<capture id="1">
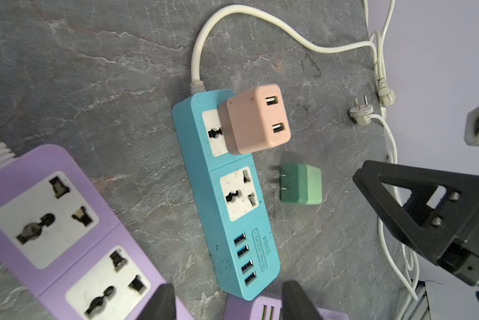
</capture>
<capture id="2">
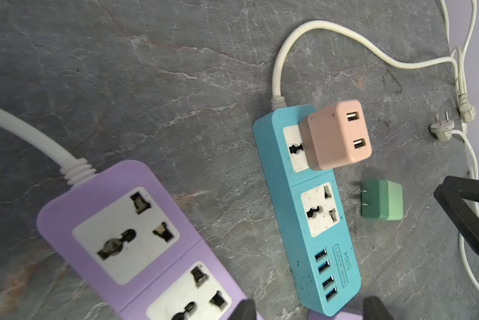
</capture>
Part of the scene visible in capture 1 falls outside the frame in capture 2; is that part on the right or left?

right

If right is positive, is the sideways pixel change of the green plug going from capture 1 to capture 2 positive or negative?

positive

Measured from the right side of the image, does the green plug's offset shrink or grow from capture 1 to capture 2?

shrink

